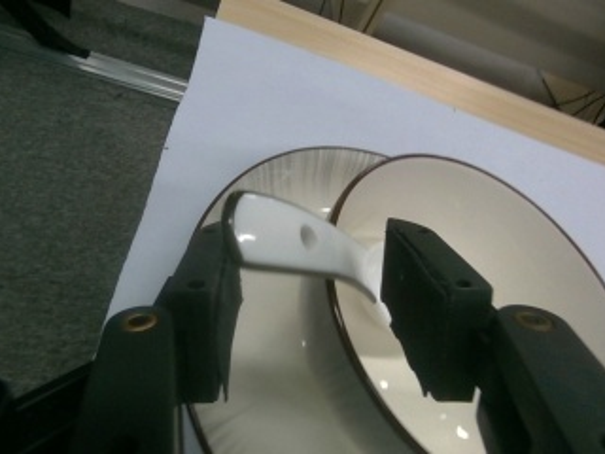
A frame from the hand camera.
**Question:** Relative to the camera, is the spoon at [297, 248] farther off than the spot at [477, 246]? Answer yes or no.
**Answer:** no

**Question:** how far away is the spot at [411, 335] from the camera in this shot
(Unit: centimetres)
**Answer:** 8.7 centimetres

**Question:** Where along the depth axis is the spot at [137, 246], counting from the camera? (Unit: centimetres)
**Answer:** 17.4 centimetres

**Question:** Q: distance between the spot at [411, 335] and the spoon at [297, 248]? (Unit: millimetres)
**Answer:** 31 millimetres

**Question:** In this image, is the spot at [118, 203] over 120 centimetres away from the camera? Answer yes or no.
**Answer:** no

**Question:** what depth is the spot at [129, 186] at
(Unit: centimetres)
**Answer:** 95.5 centimetres

